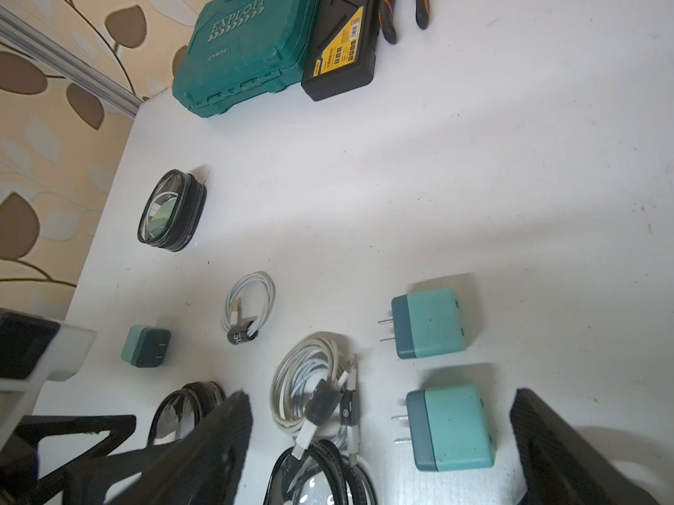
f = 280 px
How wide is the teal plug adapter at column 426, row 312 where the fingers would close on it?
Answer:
1.9 in
